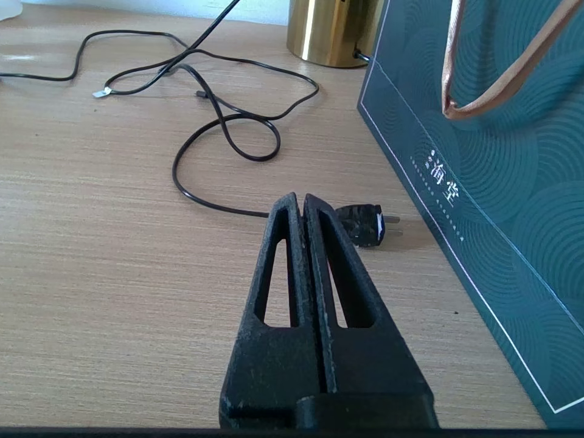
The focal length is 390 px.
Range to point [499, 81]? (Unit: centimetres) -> 18.6 centimetres
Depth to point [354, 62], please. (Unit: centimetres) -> 48.9 centimetres
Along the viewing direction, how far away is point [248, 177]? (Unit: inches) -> 13.3 inches
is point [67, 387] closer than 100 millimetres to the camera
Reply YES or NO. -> NO
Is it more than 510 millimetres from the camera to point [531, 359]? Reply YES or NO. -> NO
